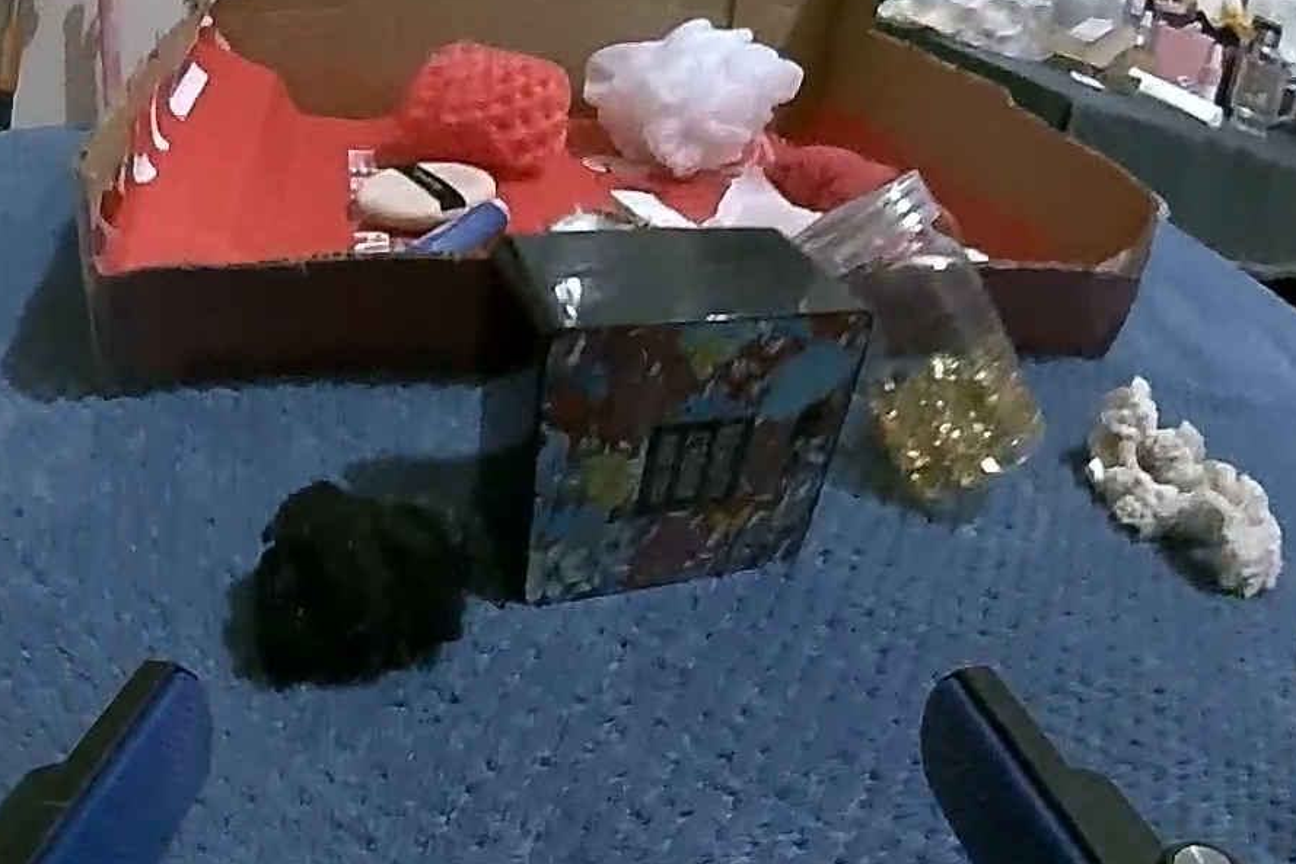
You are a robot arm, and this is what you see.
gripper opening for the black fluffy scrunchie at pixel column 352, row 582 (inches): 1.6
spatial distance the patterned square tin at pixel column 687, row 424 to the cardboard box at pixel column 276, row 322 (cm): 11.8
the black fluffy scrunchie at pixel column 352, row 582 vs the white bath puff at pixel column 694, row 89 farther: white bath puff
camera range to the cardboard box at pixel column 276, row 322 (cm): 22.8
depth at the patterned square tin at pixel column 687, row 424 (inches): 6.7
